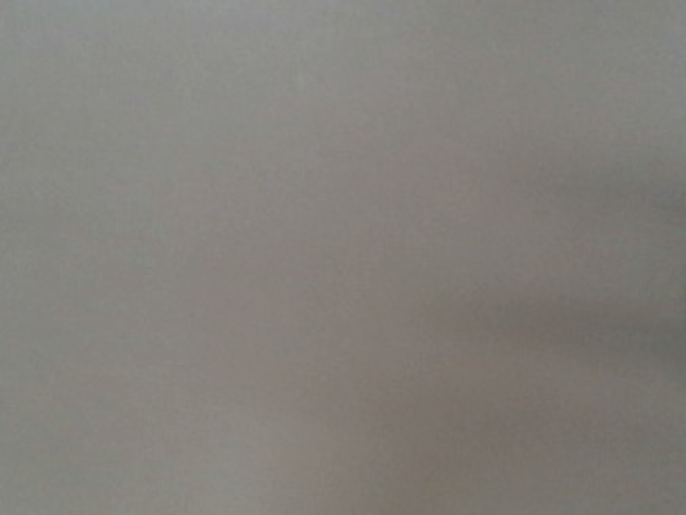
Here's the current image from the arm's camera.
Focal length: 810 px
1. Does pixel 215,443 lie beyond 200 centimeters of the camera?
nope
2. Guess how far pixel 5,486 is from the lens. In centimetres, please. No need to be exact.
66
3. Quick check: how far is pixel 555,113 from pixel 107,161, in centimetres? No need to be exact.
32
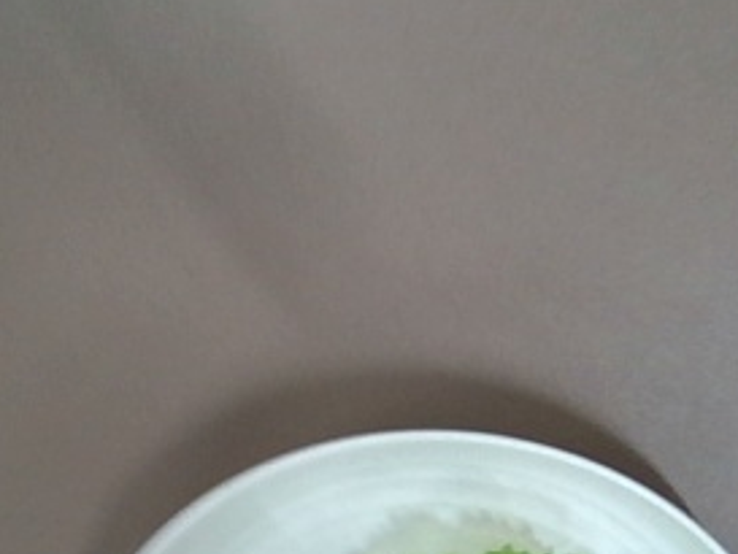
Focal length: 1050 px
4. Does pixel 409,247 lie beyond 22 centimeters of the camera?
yep
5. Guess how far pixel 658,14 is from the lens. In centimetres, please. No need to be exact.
30
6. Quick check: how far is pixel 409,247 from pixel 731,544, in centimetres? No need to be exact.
14
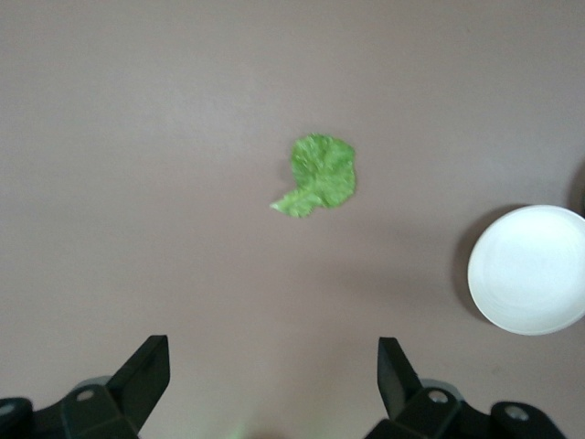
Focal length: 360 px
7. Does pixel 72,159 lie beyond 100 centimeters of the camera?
nope
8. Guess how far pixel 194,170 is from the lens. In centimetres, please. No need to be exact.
64
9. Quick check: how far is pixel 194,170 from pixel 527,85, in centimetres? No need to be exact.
58
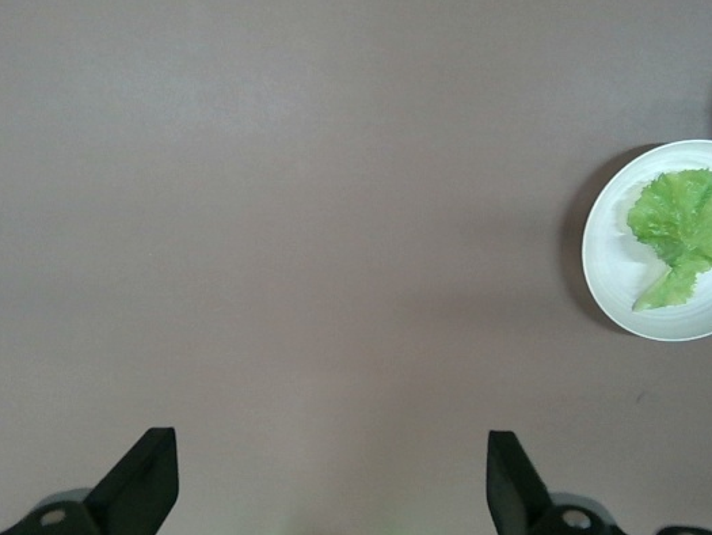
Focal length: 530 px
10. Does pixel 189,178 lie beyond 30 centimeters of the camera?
yep
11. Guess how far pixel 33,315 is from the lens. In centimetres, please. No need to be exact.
65
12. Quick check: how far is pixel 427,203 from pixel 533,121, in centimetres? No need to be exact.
15
